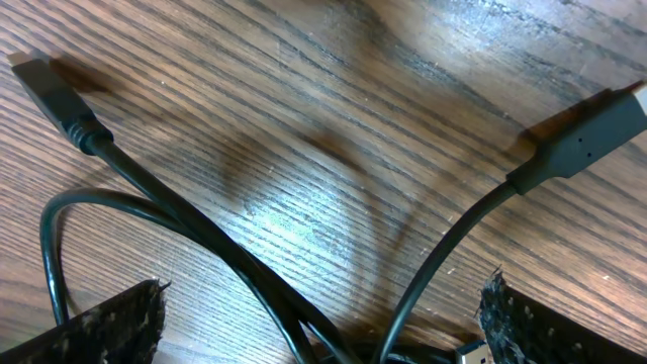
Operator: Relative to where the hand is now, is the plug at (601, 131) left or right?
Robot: Should be right.
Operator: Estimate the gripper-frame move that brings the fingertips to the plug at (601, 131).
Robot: Move 0.075 m right, 0.046 m up and 0.014 m forward.
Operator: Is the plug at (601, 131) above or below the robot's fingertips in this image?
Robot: In the image, the plug at (601, 131) is above the robot's fingertips.
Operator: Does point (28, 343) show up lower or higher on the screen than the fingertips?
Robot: In the camera image, point (28, 343) appears lower than the fingertips.
